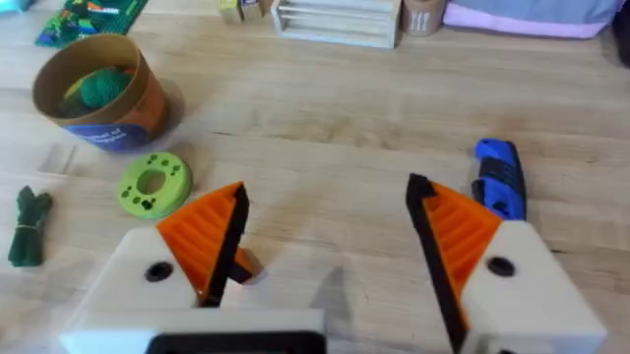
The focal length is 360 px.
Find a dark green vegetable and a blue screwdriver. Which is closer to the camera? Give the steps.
Dark green vegetable: at (30, 226), depth ~ 44.8 cm
Blue screwdriver: at (497, 179), depth ~ 38.9 cm
Compare the depths: 38.9 < 44.8
Closer to the camera: blue screwdriver
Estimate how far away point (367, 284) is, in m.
0.388
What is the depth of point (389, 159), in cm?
45.4
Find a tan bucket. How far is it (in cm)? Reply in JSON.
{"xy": [123, 122], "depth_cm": 44.5}
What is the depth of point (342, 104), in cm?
50.1
